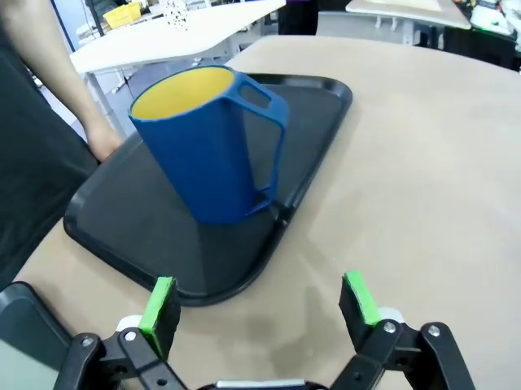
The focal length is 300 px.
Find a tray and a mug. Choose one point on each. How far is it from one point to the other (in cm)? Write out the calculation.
Tray: at (123, 223), depth ≈ 28.0 cm
Mug: at (213, 148), depth ≈ 18.9 cm
Difference across the image ≈ 12.4 cm
Depth difference = 28.0 − 18.9 = 9.1 cm
Straight-line distance = √(difference across the image² + depth difference²) = √(12.4² + 9.1²) = 15.4 cm
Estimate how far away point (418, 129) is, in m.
0.299
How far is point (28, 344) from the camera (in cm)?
19.7
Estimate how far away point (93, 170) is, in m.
0.395
